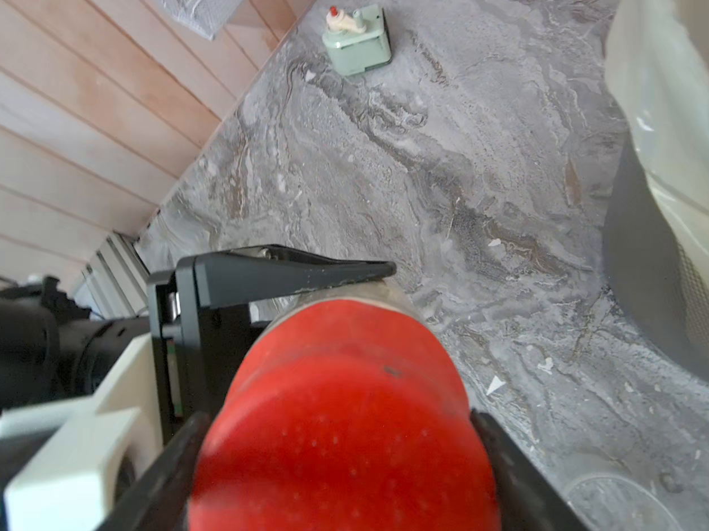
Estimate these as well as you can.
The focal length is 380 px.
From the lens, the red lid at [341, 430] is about 0.071 m away.
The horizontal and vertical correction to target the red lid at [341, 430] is 0.001 m left and 0.023 m up.
